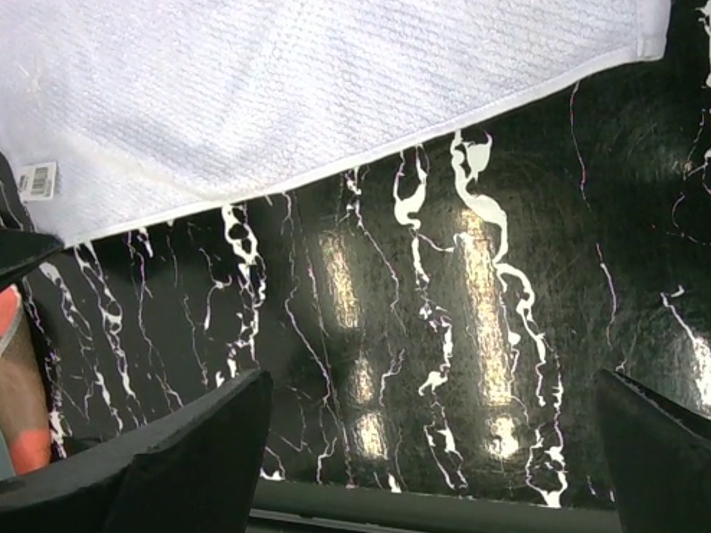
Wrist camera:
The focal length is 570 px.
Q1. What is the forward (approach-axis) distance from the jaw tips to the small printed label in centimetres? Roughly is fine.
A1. around 28 cm

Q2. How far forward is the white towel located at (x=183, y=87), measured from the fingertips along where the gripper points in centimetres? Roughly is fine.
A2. around 25 cm

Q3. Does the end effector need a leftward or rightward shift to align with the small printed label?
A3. left

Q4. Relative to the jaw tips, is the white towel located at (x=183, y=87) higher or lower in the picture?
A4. higher

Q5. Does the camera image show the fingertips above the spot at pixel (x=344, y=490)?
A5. yes

